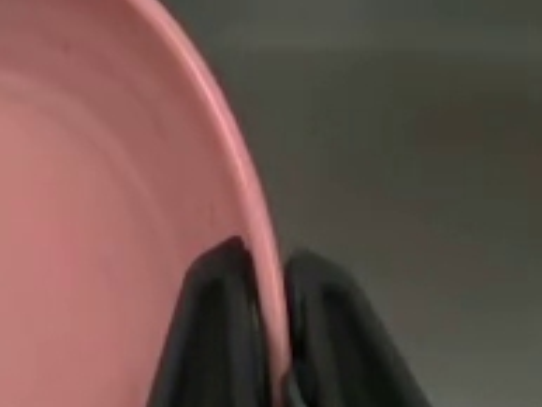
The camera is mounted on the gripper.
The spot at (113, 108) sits 141 mm from the camera.
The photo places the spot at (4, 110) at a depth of 152 mm.
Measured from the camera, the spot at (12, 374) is 144 mm away.
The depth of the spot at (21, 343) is 145 mm.
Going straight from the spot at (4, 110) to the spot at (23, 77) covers 7 mm.
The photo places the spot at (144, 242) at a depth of 137 mm.
